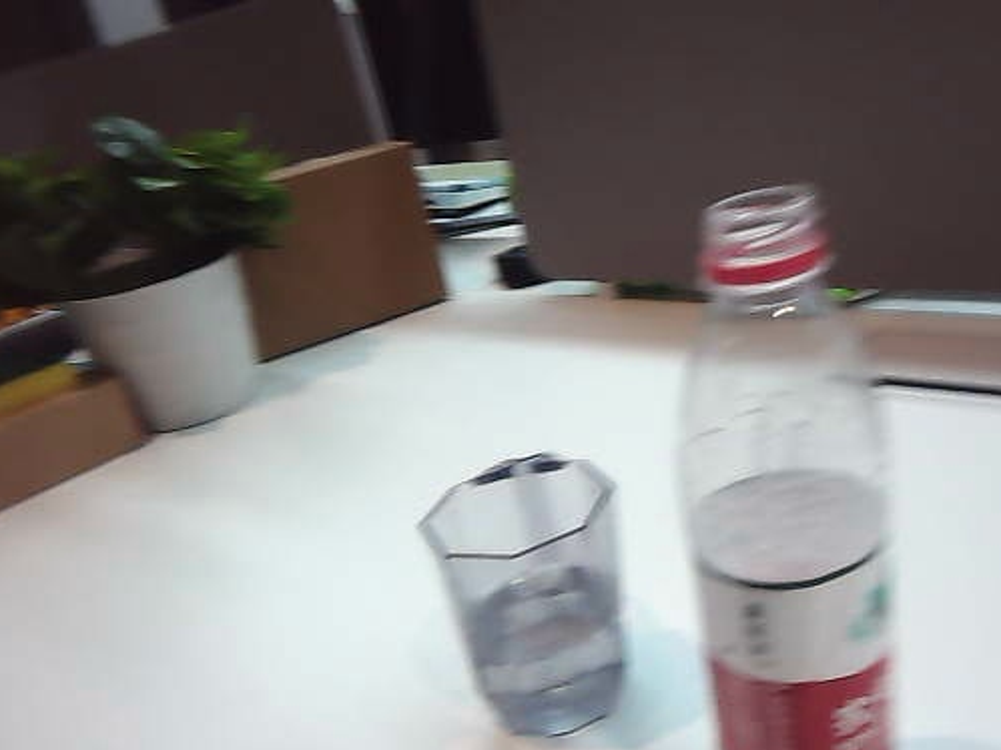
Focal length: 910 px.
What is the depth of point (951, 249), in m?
0.715
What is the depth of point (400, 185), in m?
1.029
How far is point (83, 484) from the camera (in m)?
0.774
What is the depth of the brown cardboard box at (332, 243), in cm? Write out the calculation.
Actual size ~ 18.5 cm
Endpoints: (308, 161), (358, 330)
Size in pixels = sqrt((358 - 308)**2 + (330 - 161)**2) = 176 px
Distance from the camera = focal length * actual size / size in pixels = 910 * 18.5 / 176 = 95.7 cm
